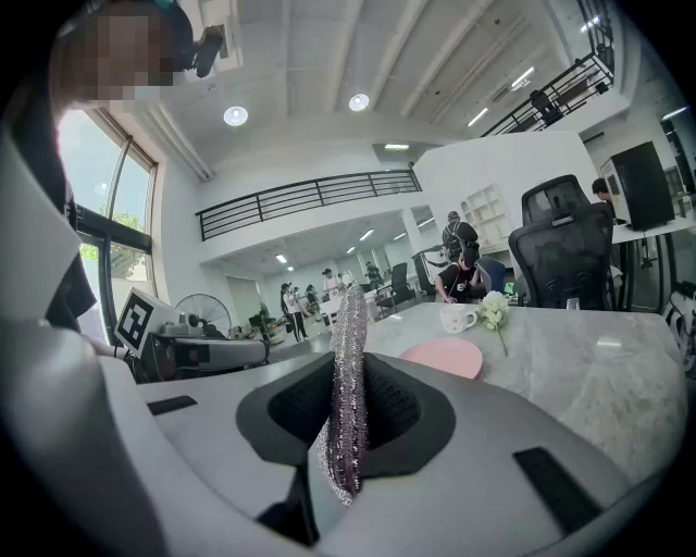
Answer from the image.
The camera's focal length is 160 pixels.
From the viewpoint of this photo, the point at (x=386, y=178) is 431 cm away.
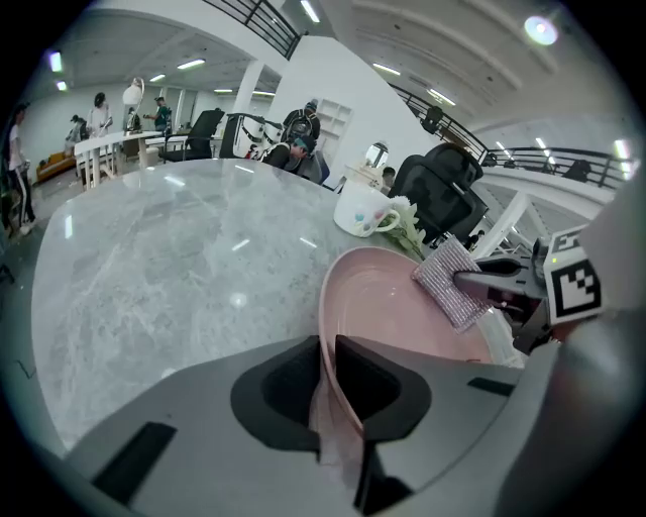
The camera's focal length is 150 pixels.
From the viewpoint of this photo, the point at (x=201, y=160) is 33 cm away.
